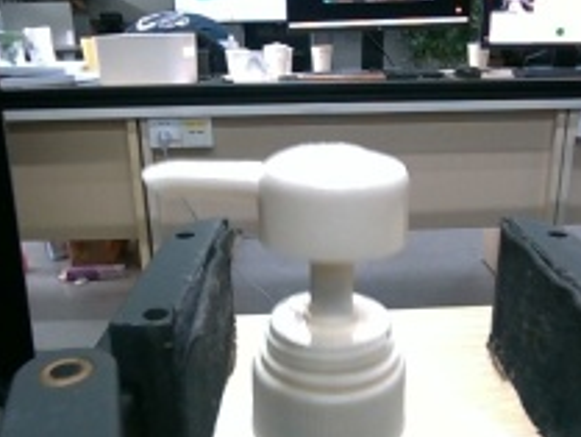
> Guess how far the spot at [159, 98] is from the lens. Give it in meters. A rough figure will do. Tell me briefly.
The spot at [159, 98] sits 1.2 m from the camera.
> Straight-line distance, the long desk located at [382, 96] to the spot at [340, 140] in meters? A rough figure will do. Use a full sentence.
distance from the long desk located at [382, 96] to the spot at [340, 140] is roughly 0.6 m
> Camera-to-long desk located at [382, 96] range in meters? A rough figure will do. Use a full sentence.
From the look of it, the long desk located at [382, 96] is 1.2 m from the camera.
